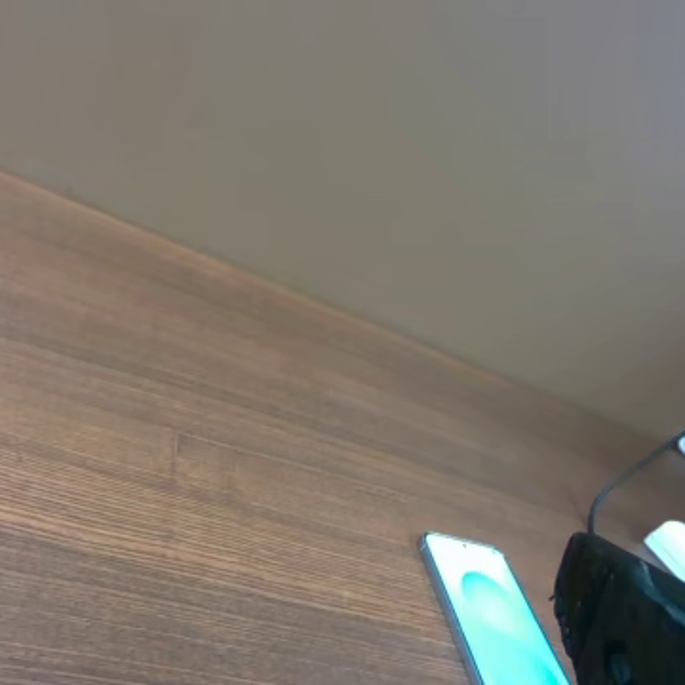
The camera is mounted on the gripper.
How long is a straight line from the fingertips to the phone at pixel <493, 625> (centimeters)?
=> 33.5
